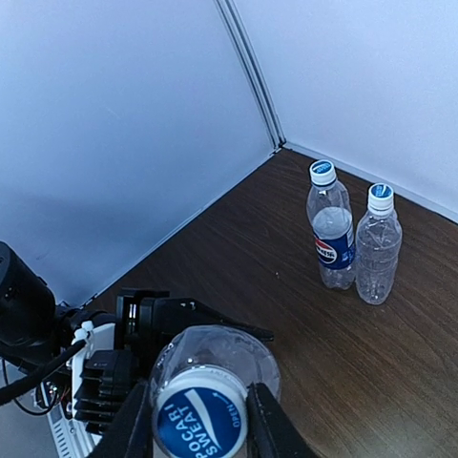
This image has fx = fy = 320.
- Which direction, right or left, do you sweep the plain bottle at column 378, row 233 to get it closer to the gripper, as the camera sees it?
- left
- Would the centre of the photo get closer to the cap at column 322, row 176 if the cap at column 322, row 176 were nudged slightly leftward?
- yes
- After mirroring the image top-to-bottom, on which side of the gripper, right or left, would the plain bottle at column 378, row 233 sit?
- right
